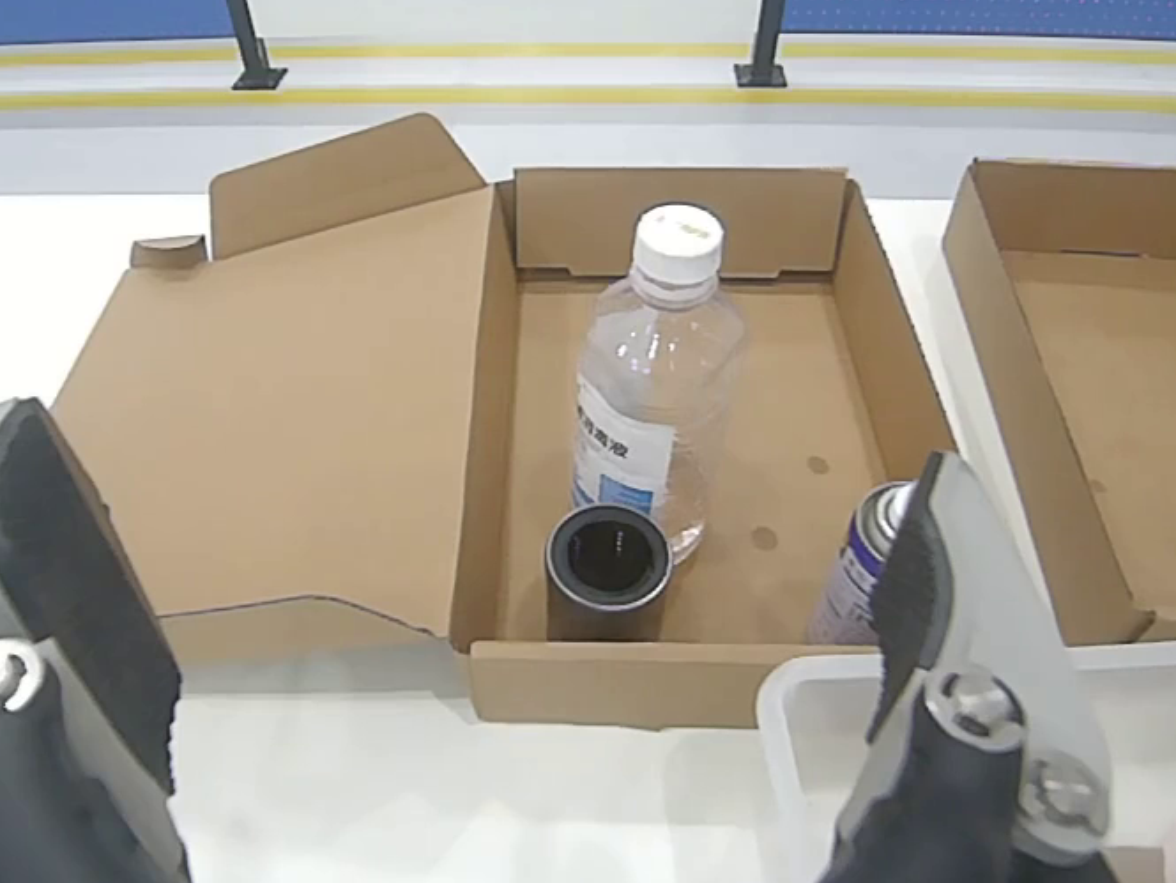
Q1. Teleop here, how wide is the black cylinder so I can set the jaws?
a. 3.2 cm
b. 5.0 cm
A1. b

